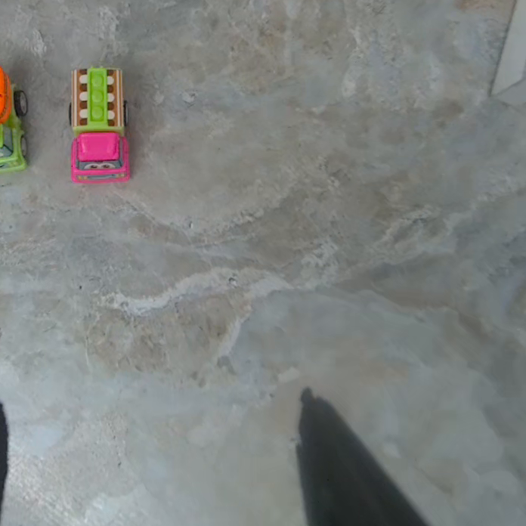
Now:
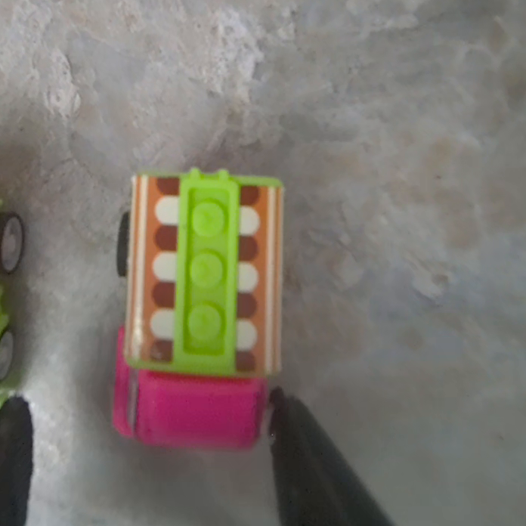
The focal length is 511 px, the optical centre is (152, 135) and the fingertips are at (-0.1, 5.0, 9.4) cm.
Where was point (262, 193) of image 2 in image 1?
[114, 71]
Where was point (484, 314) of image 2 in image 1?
[209, 105]
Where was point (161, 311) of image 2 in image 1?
[82, 110]
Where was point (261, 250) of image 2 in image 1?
[115, 89]
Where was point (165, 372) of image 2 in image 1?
[85, 130]
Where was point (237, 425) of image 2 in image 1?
[112, 148]
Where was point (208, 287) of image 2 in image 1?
[98, 101]
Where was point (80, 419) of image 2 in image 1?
[56, 175]
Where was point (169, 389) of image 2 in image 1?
[87, 136]
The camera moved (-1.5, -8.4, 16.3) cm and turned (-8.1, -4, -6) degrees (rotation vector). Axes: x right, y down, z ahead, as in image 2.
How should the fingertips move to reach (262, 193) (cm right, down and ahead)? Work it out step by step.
In image 1: (114, 71)
Lens distortion: small, but non-square pixels can throw off triangulation
Depth by eye ≈ 8.5 cm
Right of the camera = (x - centre x) * depth / focal length = (262 - 152) * 8.5 / 511 = 1.8 cm
Down from the camera = (y - centre y) * depth / focal length = (193 - 135) * 8.5 / 511 = 1.0 cm
Offset = (right, down, depth) - fingertips = (1.8, 1.0, 8.5) - (-0.1, 5.0, 9.4) = (1.9, -4.0, -0.9) cm
Between the fingers? no
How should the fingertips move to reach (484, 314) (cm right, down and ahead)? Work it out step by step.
In image 1: (209, 105)
Lens distortion: small
With the camera's turn undone = (209, 105) rotated by (8.1, 4, 6) degrees = (254, 39)
Disparity in y = 39 - 314 = -275 px
Pixels from centre = 39 - 135 = -96 px
Depth = (focal length * move down - pixels from centre * move ahead) / disparity = (511 * (-8.4) - (-96) * 16.3) / (-275) = (-4292.4 - (-1564.8)) / (-275) = -2727.6 / (-275) = 9.9 cm
Right of the camera ≈ 6.5 cm
Down from the camera ≈ 3.3 cm
Offset = (right, down, depth) - fingertips = (6.5, 3.3, 9.9) - (-0.1, 5.0, 9.4) = (6.6, -1.7, 0.5) cm
Between the fingers? no
